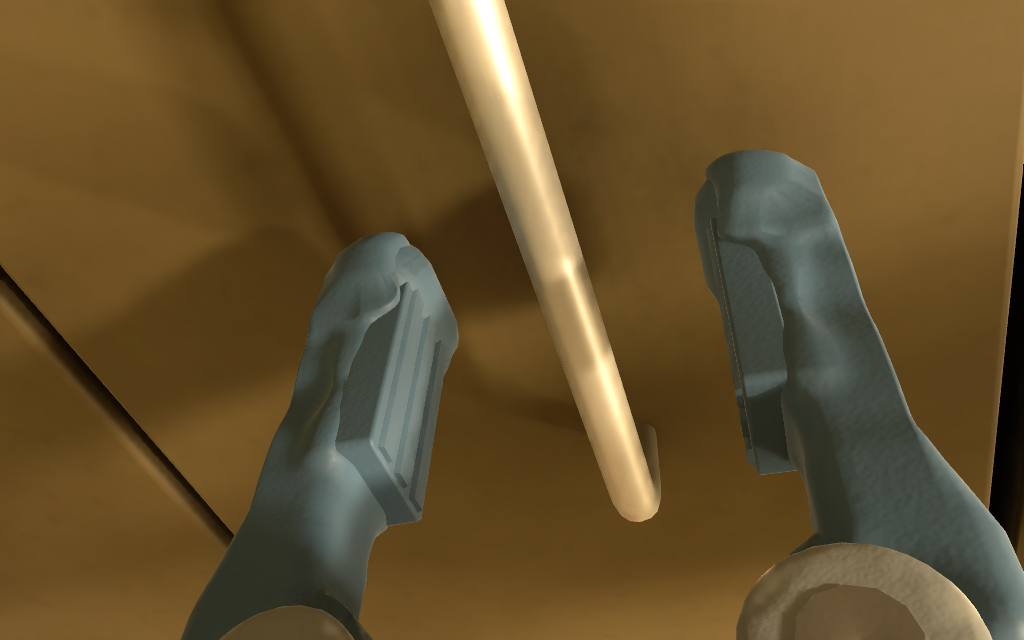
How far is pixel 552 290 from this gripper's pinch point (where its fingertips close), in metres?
0.010

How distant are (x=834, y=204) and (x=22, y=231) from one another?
0.458 feet

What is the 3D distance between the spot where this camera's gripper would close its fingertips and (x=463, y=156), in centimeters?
2.5

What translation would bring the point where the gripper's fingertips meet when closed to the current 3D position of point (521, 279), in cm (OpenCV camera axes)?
(-0.7, 0.2, 2.4)

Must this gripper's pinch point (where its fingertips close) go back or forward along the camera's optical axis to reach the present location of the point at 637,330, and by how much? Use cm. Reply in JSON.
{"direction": "forward", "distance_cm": 3.0}

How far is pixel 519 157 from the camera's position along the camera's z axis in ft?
0.332

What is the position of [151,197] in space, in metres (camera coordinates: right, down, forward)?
(-0.061, -0.021, 0.140)

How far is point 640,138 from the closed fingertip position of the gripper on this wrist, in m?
0.023

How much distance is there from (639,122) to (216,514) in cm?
14.9

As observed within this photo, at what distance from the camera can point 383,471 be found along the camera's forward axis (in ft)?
0.319

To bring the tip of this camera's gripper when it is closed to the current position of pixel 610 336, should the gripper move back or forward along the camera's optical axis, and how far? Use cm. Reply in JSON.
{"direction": "forward", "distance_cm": 3.1}

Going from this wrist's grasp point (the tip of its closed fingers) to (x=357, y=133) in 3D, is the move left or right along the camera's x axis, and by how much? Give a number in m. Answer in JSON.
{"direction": "left", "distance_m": 0.033}

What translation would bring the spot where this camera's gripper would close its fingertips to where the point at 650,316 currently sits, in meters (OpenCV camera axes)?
(0.017, 0.008, 0.027)

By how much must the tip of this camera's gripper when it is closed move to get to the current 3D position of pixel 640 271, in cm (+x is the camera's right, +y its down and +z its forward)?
(1.4, 0.0, 2.1)

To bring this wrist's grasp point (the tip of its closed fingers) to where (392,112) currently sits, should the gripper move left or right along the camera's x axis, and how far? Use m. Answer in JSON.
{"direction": "left", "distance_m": 0.027}

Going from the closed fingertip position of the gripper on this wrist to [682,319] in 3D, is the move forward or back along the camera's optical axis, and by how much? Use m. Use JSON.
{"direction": "forward", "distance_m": 0.027}

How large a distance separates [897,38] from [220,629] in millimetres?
113

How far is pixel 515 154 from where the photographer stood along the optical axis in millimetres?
101

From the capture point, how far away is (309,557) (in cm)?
8.6

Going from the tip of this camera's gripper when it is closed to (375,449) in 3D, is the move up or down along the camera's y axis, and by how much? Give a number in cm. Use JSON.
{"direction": "down", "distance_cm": 2.4}
